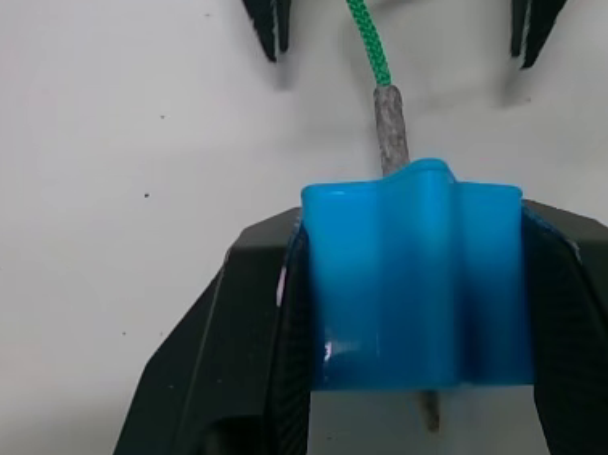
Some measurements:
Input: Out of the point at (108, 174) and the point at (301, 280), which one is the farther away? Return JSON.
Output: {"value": "point at (108, 174)"}
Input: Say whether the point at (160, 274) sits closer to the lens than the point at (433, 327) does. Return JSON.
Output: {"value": false}
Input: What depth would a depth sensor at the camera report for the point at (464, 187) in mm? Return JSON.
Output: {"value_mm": 87}
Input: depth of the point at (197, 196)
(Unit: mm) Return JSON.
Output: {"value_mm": 112}
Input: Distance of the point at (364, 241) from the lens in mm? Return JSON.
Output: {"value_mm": 86}
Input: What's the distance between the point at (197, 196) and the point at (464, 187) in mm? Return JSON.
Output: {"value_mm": 48}
